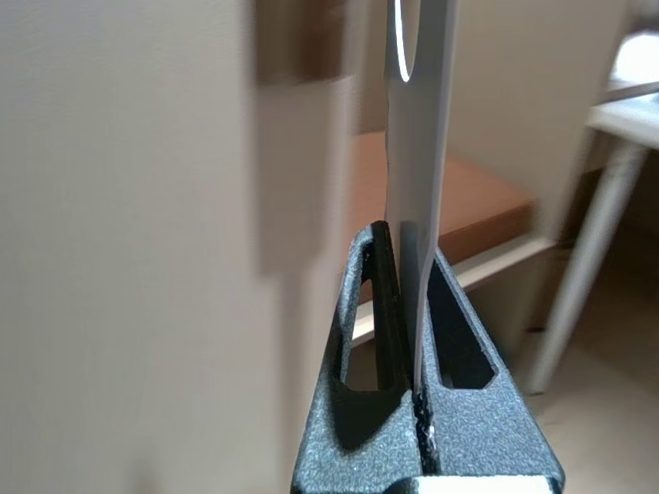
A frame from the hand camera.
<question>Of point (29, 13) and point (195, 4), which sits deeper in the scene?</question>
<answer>Point (195, 4)</answer>
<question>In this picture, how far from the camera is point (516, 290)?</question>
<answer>113.6 cm</answer>
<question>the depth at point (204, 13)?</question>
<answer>31.3 cm</answer>
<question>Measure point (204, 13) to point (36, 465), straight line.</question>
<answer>35.4 cm</answer>
